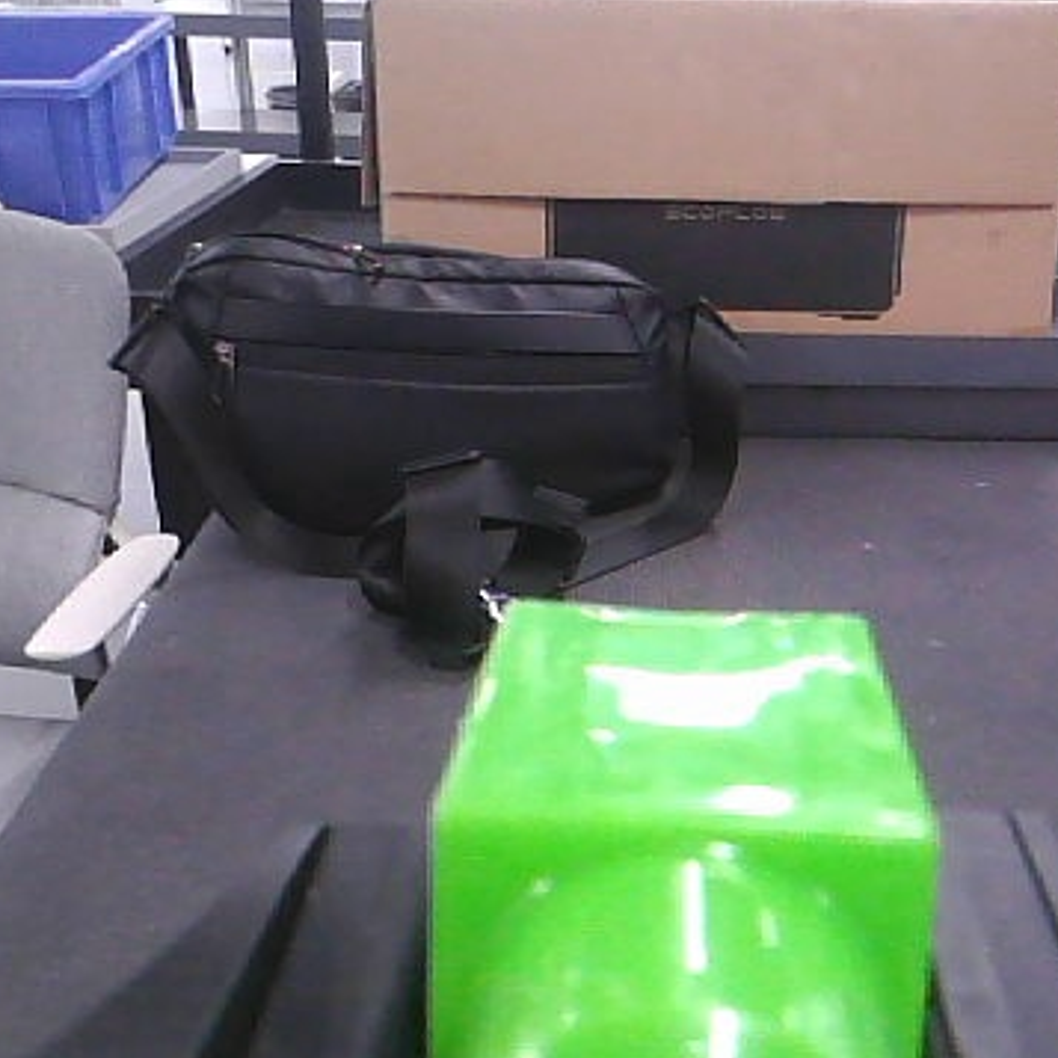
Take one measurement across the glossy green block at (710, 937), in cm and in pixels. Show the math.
Real span ~ 2.9 cm
Edge pixels: (430, 935), (931, 939)
Apparent span = sqrt((931 - 430)**2 + (939 - 935)**2) = 501 px
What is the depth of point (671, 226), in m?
0.967
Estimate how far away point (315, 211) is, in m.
1.477
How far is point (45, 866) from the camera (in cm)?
60.4
